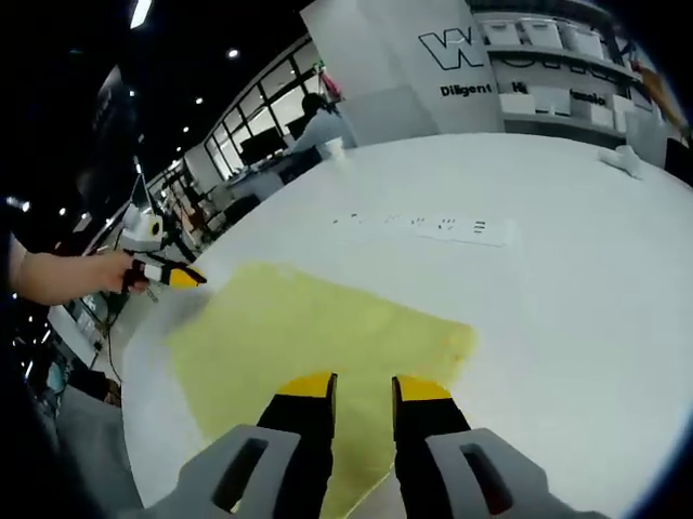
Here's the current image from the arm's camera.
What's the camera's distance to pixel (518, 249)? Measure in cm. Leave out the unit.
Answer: 19.7
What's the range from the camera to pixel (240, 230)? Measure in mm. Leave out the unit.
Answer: 570
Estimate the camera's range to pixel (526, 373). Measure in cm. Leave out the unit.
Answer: 11.4
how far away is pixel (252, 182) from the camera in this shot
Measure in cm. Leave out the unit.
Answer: 216.2
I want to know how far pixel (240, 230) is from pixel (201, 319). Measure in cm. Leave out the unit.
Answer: 33.9
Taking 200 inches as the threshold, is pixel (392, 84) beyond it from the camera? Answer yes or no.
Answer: no
